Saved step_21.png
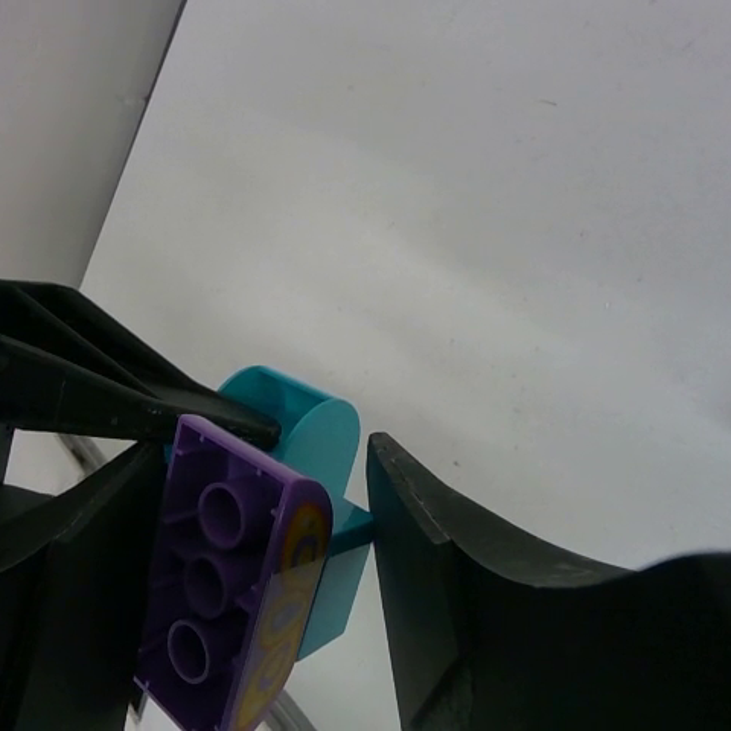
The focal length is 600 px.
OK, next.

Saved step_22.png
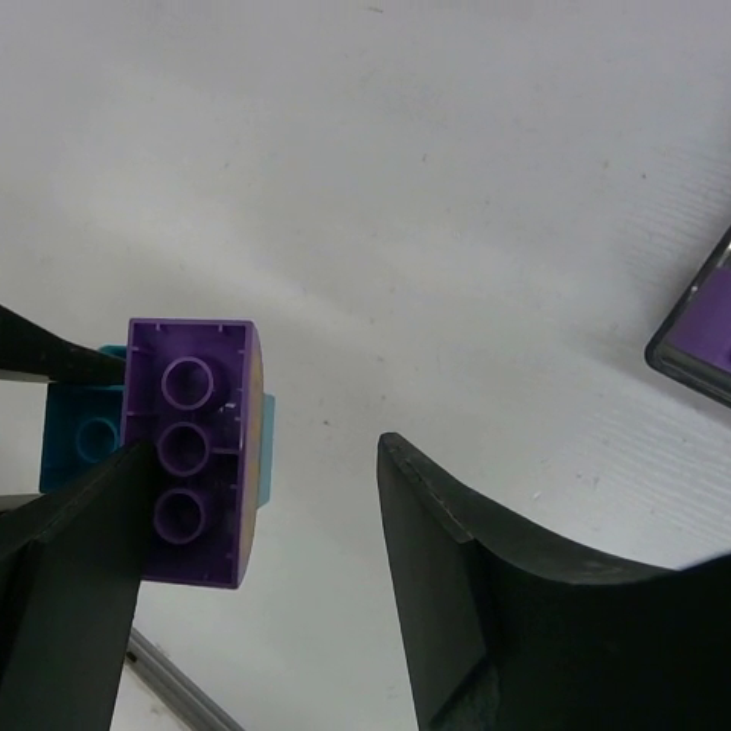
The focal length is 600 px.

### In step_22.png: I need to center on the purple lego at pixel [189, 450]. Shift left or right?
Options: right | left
left

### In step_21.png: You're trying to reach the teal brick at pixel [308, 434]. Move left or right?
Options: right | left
right

